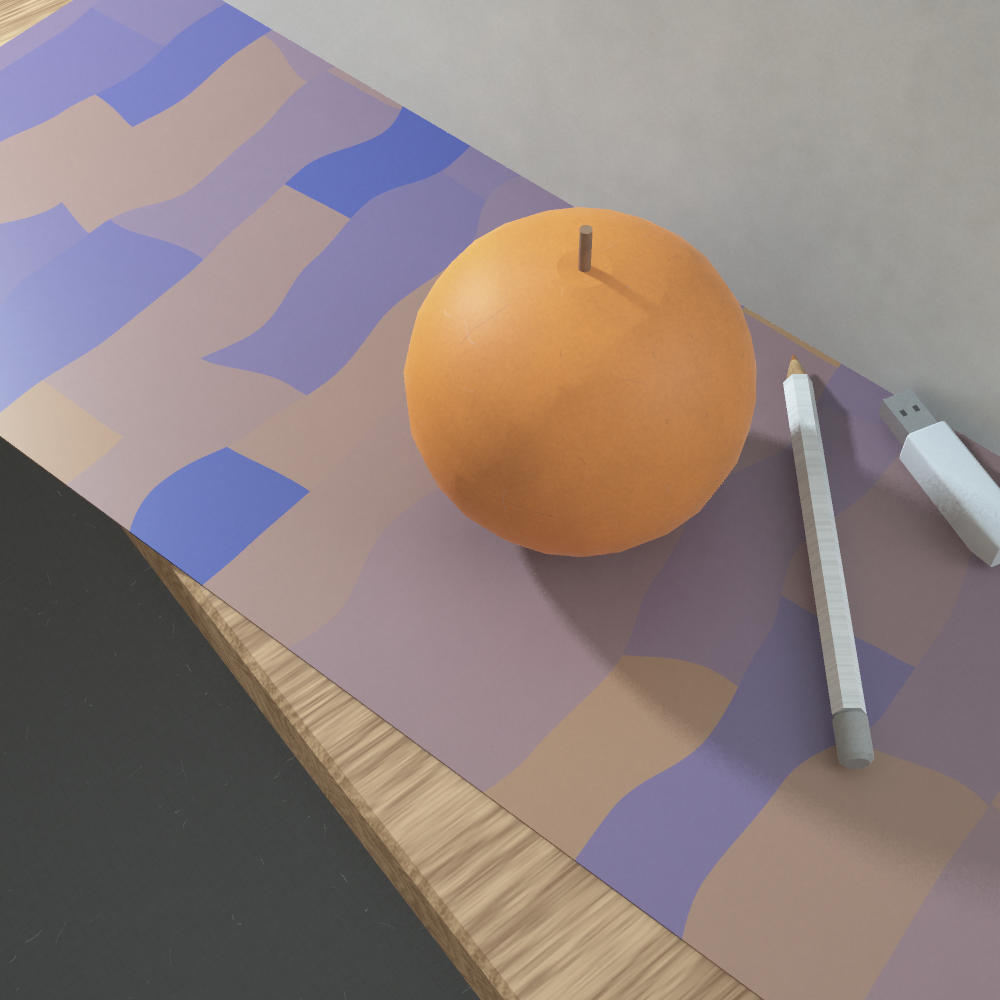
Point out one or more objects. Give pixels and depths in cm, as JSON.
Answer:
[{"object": "plug", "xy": [947, 474], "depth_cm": 30.8}]

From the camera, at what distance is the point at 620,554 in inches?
12.16

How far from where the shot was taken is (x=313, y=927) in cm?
110.4

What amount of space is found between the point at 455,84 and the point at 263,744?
909mm

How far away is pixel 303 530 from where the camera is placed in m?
0.314

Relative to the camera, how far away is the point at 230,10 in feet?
1.414

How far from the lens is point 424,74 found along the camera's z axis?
0.384 meters

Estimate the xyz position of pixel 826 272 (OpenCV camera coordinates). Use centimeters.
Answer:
(7.8, -5.5, 32.4)

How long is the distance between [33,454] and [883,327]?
0.682ft

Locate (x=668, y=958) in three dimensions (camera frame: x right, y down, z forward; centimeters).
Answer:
(3.2, 8.7, 25.7)

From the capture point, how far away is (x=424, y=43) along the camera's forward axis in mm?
375

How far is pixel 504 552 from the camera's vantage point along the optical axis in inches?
12.20

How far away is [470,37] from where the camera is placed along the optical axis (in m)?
0.360

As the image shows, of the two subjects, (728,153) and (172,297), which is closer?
(728,153)

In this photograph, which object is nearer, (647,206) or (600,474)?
(600,474)

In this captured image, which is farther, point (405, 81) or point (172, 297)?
point (405, 81)

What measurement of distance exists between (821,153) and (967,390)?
0.066 m

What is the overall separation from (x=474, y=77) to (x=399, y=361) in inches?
3.41
